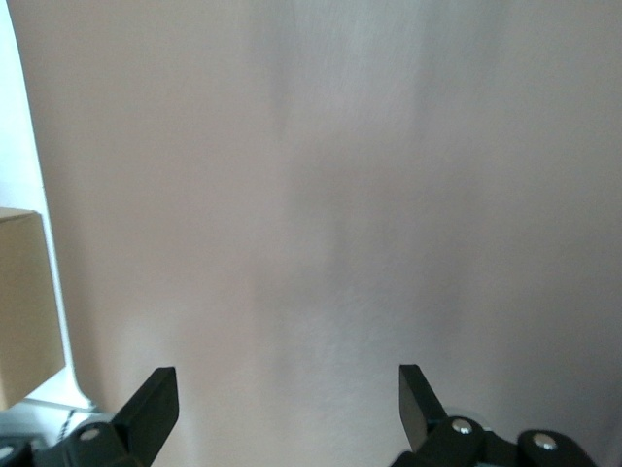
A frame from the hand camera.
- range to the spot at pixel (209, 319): 32.8 cm.
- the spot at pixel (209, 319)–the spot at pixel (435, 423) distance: 25.2 cm.
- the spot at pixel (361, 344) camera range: 31.3 cm.
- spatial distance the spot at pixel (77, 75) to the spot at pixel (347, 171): 21.9 cm.
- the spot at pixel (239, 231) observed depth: 30.0 cm.
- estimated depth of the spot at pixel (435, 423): 11.1 cm.
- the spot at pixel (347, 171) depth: 27.5 cm.
